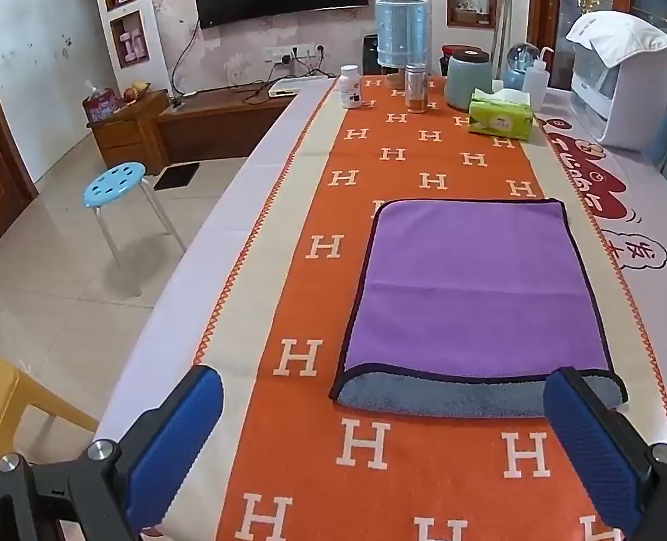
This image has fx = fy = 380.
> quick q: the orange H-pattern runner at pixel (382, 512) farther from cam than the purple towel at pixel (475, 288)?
No
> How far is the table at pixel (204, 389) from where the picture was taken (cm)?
10.4 cm
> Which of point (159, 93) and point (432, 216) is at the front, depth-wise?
Point (432, 216)
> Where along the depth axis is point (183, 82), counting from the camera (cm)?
238.8 cm
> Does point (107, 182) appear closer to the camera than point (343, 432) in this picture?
No
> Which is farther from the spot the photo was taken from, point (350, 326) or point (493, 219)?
Point (493, 219)
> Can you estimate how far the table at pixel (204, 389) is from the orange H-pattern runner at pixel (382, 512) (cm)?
25.2 cm
